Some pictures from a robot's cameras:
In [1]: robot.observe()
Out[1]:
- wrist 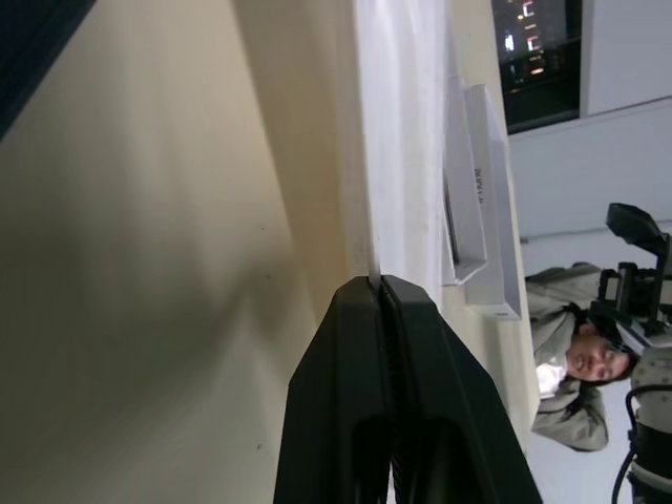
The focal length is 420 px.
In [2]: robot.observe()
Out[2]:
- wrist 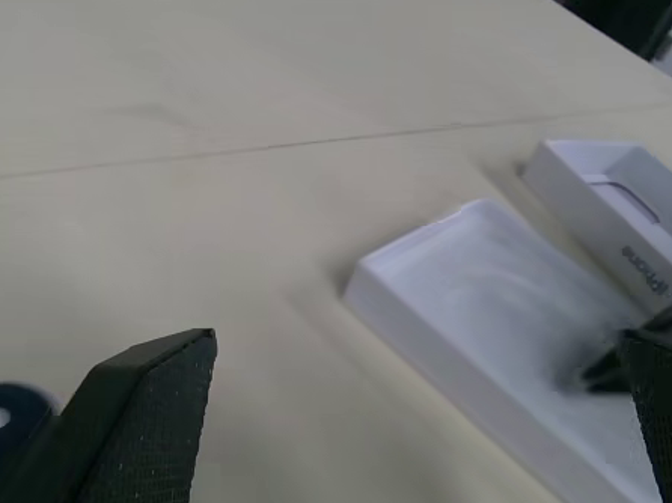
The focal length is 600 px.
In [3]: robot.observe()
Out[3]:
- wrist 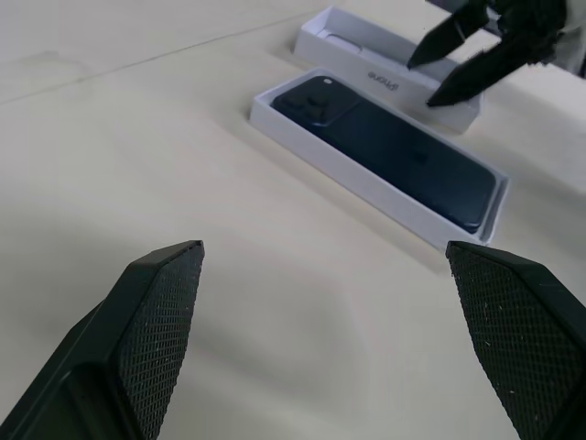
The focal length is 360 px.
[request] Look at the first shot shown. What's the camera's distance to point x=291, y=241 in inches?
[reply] Roughly 5.0 inches.
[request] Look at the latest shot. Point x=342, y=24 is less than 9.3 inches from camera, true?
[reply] No.
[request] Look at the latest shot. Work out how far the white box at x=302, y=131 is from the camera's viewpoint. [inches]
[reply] Roughly 9.1 inches.
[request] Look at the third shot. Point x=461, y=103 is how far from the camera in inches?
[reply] Roughly 12.4 inches.
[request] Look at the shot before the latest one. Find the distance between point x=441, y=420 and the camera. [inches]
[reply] Roughly 7.4 inches.
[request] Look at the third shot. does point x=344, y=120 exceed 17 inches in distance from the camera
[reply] No.
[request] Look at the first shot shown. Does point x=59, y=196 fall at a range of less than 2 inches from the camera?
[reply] No.
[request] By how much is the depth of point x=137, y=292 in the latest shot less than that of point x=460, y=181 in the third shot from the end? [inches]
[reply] 9.6 inches.
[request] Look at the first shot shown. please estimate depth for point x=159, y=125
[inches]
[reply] Roughly 3.6 inches.
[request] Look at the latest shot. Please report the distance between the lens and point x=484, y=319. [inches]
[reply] Roughly 3.3 inches.
